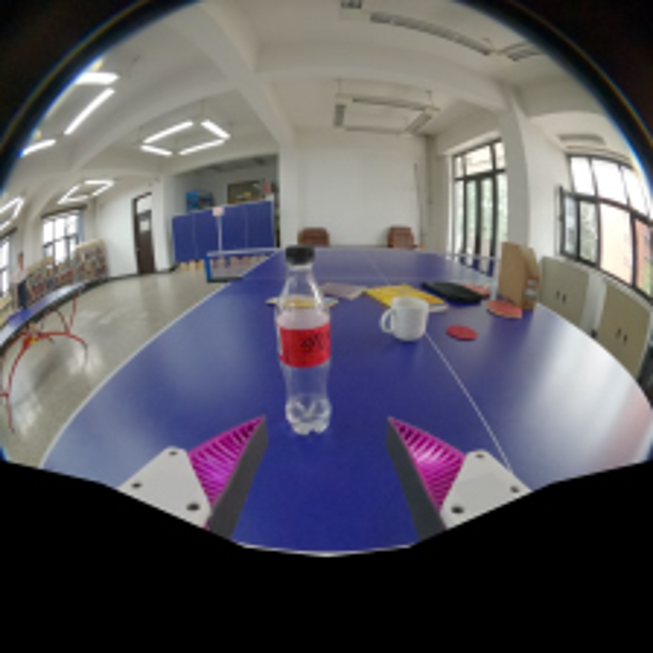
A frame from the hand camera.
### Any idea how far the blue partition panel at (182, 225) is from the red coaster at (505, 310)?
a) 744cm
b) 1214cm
a) 744cm

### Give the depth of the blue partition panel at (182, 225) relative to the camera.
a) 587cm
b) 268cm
a) 587cm

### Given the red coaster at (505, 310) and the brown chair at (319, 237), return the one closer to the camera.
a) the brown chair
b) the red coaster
b) the red coaster

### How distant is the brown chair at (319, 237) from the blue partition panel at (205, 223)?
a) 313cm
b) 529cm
a) 313cm

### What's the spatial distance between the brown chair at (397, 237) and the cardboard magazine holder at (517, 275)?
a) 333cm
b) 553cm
b) 553cm

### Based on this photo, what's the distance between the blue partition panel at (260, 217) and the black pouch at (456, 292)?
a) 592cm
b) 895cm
a) 592cm

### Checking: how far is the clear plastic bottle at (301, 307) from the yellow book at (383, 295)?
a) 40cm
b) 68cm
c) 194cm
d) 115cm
b) 68cm

